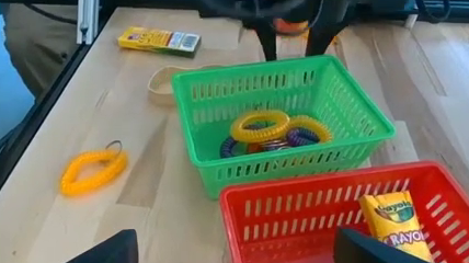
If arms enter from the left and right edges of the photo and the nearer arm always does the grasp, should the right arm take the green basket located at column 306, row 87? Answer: yes
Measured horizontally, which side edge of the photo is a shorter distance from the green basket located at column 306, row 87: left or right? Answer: right
